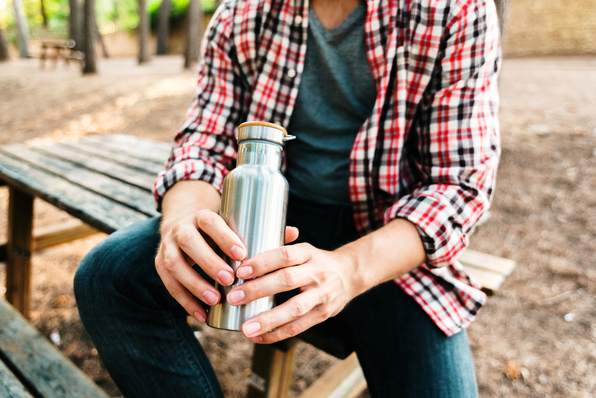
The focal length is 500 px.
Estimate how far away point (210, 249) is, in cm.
53.8
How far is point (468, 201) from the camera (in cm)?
70.3
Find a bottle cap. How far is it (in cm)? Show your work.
Location: (263, 132)
Opposite edges: (238, 130), (295, 136)
Span in pixels = √((295 - 238)² + (136 - 130)²) = 57 px
Actual span ≈ 6.0 cm
Depth = focal length × actual span / span in pixels = 500 × 6.0 / 57 = 52.6 cm
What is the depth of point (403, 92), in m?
0.74
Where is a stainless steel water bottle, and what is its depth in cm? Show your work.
Location: (253, 211)
Opposite edges: (235, 329), (266, 123)
Span in pixels = √((266 - 235)² + (329 - 123)²) = 208 px
Actual span ≈ 21.9 cm
Depth = focal length × actual span / span in pixels = 500 × 21.9 / 208 = 52.6 cm
